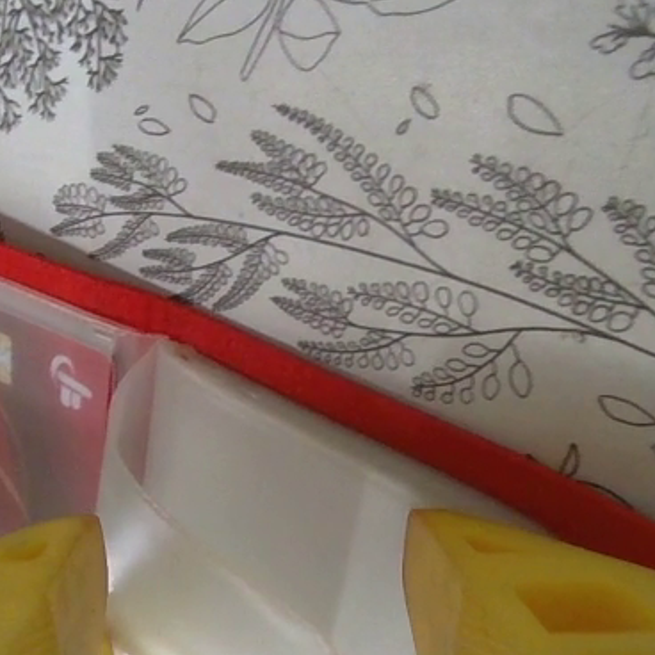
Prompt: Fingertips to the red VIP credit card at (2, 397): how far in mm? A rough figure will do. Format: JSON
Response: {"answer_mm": 65}

